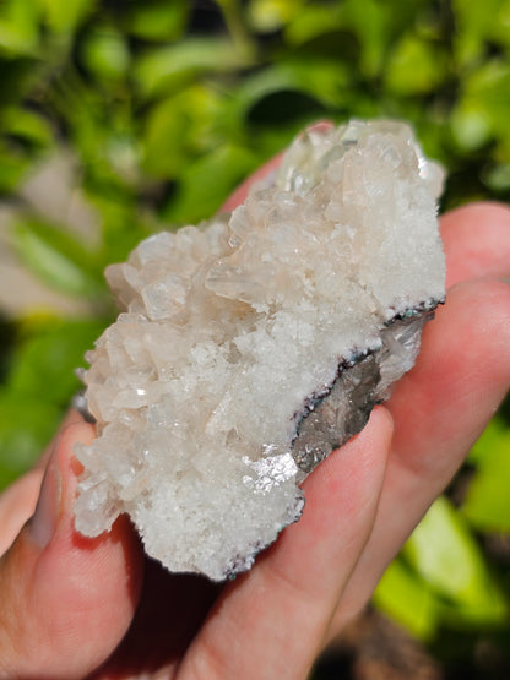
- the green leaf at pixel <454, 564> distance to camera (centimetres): 29.6
